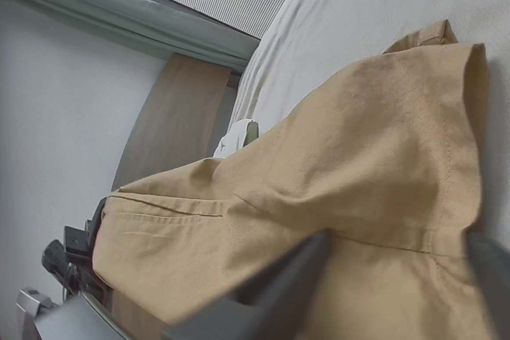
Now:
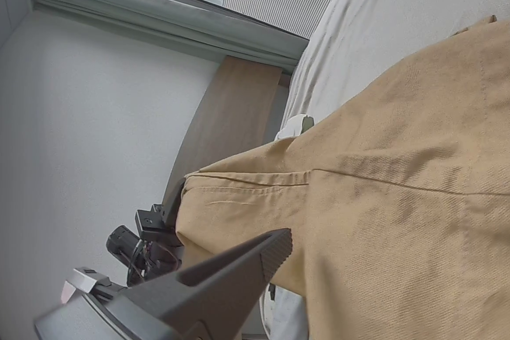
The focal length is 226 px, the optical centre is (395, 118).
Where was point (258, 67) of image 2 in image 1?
[206, 66]
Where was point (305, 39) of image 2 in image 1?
[257, 39]
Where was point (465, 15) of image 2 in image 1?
[406, 24]
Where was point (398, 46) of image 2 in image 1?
[341, 52]
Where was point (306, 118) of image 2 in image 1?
[251, 123]
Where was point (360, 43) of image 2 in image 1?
[307, 47]
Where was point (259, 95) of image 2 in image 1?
[206, 96]
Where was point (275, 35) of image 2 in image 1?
[226, 33]
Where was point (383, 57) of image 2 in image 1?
[326, 64]
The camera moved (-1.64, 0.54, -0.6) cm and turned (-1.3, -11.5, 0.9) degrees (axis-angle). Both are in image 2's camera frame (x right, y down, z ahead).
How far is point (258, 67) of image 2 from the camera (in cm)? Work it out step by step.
Match in image 1: (206, 66)
Lens distortion: too large to triangulate
Depth by eye ≈ 131.2 cm
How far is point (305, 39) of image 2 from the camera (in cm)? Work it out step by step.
Match in image 1: (257, 39)
Lens distortion: too large to triangulate
Depth by eye ≈ 130.6 cm
